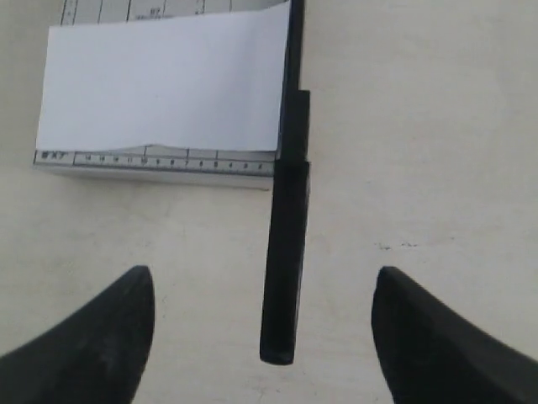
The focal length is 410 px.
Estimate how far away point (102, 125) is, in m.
0.29
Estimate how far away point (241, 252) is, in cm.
29.6
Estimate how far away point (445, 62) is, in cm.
30.6
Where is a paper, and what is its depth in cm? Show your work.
Pixel: (183, 82)
Edges: (44, 77), (282, 76)
Size in the image = √((282 - 44)² + (77 - 76)²) = 238 px
Actual size ≈ 17.4 cm
Depth = focal length × actual size / size in the image = 410 × 17.4 / 238 = 30.0 cm
